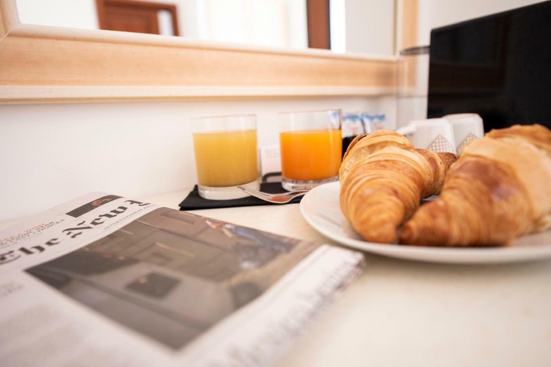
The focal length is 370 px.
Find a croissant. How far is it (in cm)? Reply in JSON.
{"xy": [387, 182], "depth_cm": 29.1}
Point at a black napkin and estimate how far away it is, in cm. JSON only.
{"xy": [231, 203], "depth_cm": 44.8}
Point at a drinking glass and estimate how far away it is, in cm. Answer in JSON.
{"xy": [225, 155], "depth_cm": 47.3}
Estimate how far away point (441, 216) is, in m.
0.26
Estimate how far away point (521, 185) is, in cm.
26.0
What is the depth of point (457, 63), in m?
0.61
